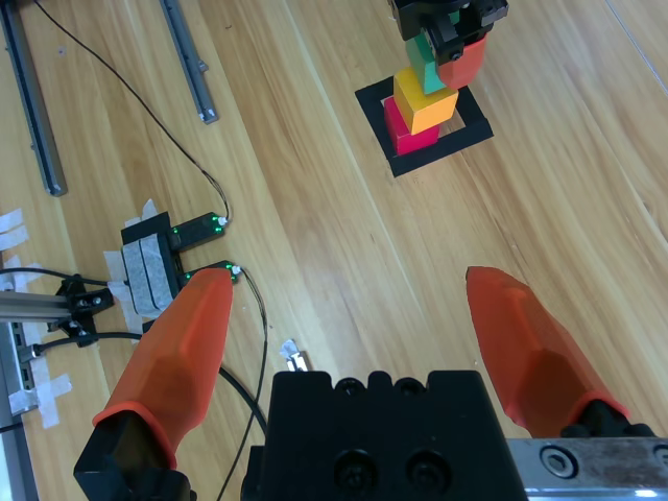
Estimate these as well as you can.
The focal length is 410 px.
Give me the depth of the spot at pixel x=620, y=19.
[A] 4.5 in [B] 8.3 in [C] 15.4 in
[C] 15.4 in

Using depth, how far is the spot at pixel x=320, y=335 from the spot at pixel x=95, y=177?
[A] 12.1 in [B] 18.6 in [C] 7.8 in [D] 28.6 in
[A] 12.1 in

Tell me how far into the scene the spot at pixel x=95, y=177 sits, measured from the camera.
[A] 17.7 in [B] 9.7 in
[A] 17.7 in

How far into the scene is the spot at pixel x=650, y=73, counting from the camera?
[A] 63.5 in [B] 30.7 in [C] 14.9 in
[C] 14.9 in

